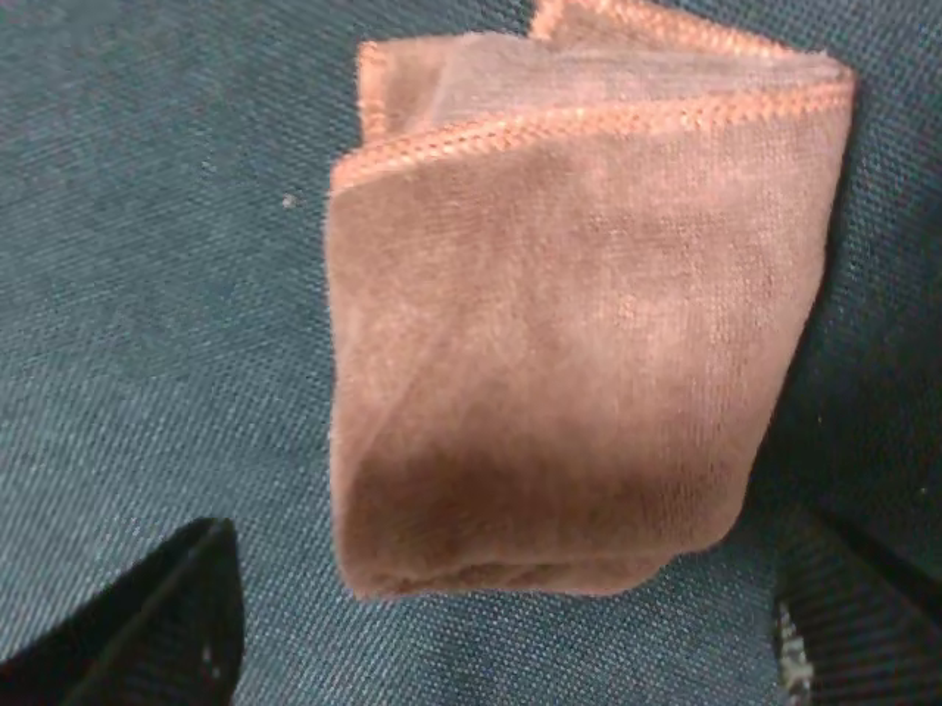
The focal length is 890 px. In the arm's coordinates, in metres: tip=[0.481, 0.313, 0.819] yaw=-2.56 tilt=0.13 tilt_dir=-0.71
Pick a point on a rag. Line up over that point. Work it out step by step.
Rag: at (576, 324)
Spot straight below the gripper: (506, 478)
Offset right in the image ~ 0.012 m
Offset up in the image ~ 0.026 m
Image right, in the arm's axes = (cos(yaw), sin(yaw)) = (cos(-2.56), sin(-2.56)) = (-0.836, -0.549)
Image up, in the arm's axes = (-sin(yaw), cos(yaw)) = (0.549, -0.836)
Move = offset right * image right + offset up * image up = 0.012 * (-0.836, -0.549) + 0.026 * (0.549, -0.836) = (0.004, -0.028) m
Target = tip + move = (0.481, 0.313) + (0.004, -0.028) = (0.485, 0.285) m
Distance to move = sqrt(0.004**2 + (-0.028)**2) = 0.028 m
Already lined up (within 0.02 m)? 0.028 >= 0.02, so no
